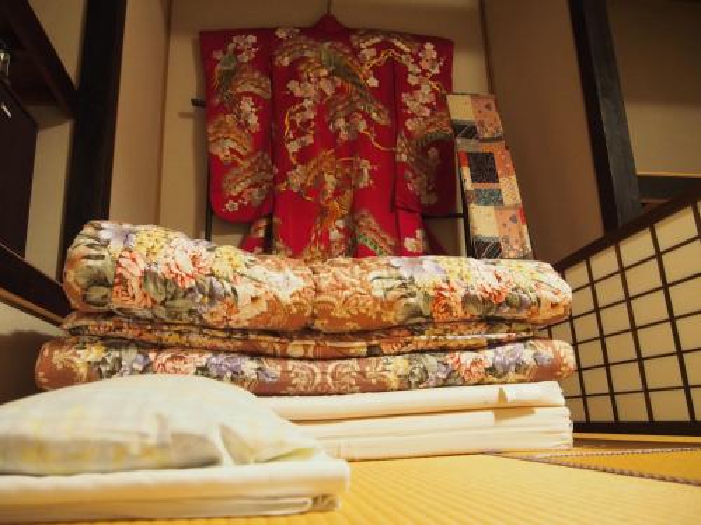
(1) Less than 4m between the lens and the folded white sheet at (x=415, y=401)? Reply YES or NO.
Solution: YES
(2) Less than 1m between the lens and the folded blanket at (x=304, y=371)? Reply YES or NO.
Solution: NO
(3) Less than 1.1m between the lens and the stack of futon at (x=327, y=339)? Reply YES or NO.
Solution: NO
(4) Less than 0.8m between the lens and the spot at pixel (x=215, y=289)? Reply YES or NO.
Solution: NO
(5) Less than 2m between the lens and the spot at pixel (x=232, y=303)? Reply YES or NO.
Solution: YES
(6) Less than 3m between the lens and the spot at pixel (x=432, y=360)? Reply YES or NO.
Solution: YES
